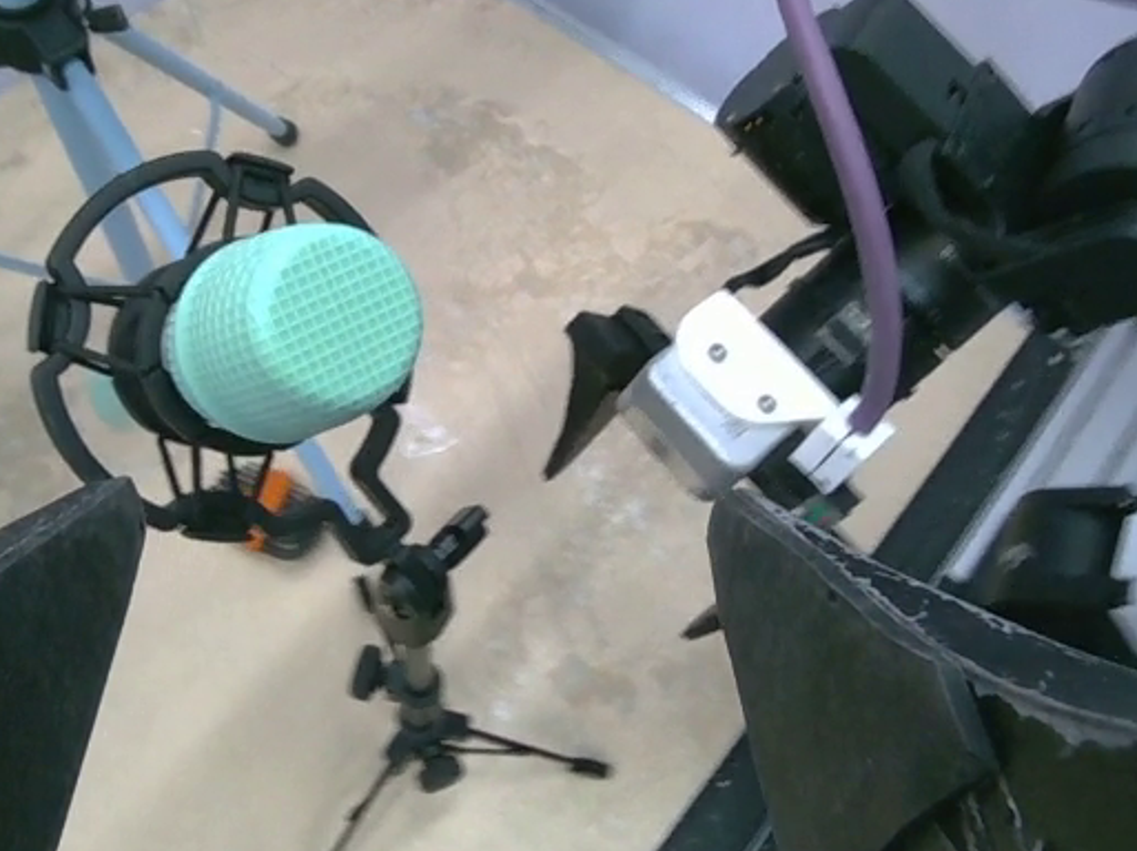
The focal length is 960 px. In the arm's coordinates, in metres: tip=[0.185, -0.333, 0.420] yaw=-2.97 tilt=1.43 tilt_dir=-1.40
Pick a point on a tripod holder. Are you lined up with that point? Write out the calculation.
Tripod holder: at (408, 592)
Where the gripper would land if it went straight down: (429, 834)
Gap right in the picture ≈ -0.006 m
Gap up in the picture ≈ 0.026 m
Picture right, in the arm's axes = (cos(yaw), sin(yaw)) = (cos(-2.97), sin(-2.97)) = (-0.985, -0.171)
Picture up, in the arm's axes = (-sin(yaw), cos(yaw)) = (0.171, -0.985)
Move = gap right × picture right + gap up × picture up = -0.006 × (-0.985, -0.171) + 0.026 × (0.171, -0.985) = (0.010, -0.025) m
New position = tip + move = (0.185, -0.333) + (0.010, -0.025) = (0.195, -0.358) m
Distance to move = √(0.010² + (-0.025)²) = 0.027 m
Lined up (within 0.02 m)? 0.027 ≥ 0.02, so no
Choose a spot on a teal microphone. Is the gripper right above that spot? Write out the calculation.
Teal microphone: at (291, 333)
Where the gripper would land if it went straight down: (429, 834)
Gap right in the picture ≈ -0.025 m
Gap up in the picture ≈ 0.037 m
Picture right, in the arm's axes = (cos(yaw), sin(yaw)) = (cos(-2.97), sin(-2.97)) = (-0.985, -0.171)
Picture up, in the arm's axes = (-sin(yaw), cos(yaw)) = (0.171, -0.985)
Move = gap right × picture right + gap up × picture up = -0.025 × (-0.985, -0.171) + 0.037 × (0.171, -0.985) = (0.031, -0.032) m
New position = tip + move = (0.185, -0.333) + (0.031, -0.032) = (0.216, -0.365) m
Distance to move = √(0.031² + (-0.032)²) = 0.045 m
Lined up (within 0.02 m)? 0.045 ≥ 0.02, so no
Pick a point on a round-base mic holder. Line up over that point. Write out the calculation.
Round-base mic holder: at (260, 204)
Where the gripper would land if it went straight down: (429, 834)
Gap right in the picture ≈ -0.046 m
Gap up in the picture ≈ 0.107 m
Picture right, in the arm's axes = (cos(yaw), sin(yaw)) = (cos(-2.97), sin(-2.97)) = (-0.985, -0.171)
Picture up, in the arm's axes = (-sin(yaw), cos(yaw)) = (0.171, -0.985)
Move = gap right × picture right + gap up × picture up = -0.046 × (-0.985, -0.171) + 0.107 × (0.171, -0.985) = (0.064, -0.098) m
New position = tip + move = (0.185, -0.333) + (0.064, -0.098) = (0.249, -0.431) m
Distance to move = √(0.064² + (-0.098)²) = 0.117 m
Lined up before the move (within 0.02 m)? 0.117 ≥ 0.02, so no
